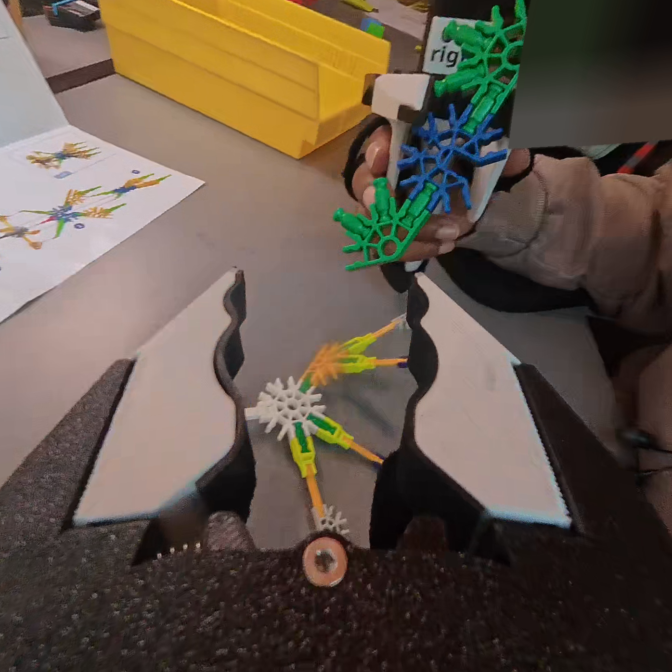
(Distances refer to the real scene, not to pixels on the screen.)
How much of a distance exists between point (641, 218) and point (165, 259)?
0.390 m

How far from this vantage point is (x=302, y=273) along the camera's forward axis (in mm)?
307

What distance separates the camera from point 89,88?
41.5cm

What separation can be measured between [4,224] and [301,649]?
328 mm

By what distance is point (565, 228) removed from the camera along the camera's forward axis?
318mm

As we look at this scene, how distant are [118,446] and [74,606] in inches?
1.02

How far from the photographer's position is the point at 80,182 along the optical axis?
12.11 inches

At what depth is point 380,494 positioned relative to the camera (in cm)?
20.7

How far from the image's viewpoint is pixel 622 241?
0.332m

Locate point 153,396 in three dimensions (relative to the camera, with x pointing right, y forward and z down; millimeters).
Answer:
(-39, 83, 13)

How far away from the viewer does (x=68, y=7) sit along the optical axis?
1.644ft

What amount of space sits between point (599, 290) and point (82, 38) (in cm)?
70.1

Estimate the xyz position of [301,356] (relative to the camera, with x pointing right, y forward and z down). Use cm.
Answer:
(-2.3, 25.4, 1.2)

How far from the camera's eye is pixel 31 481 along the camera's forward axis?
2.62 inches

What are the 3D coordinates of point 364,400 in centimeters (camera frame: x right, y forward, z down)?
(1.7, 24.5, 3.9)

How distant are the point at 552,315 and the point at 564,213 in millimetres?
96

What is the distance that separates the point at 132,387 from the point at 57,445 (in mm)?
17

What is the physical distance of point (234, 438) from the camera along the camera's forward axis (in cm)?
7.4
